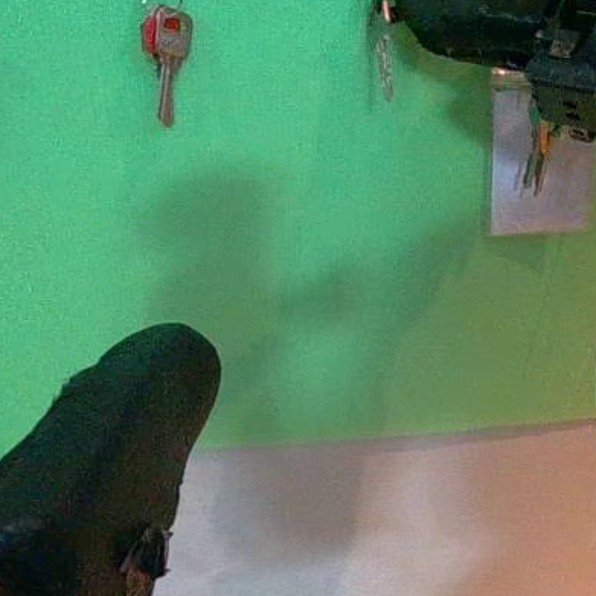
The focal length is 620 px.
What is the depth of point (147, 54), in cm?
25.8
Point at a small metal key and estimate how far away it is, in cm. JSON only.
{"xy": [166, 29], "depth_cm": 24.7}
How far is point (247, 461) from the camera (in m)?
0.425
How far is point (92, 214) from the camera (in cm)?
29.7
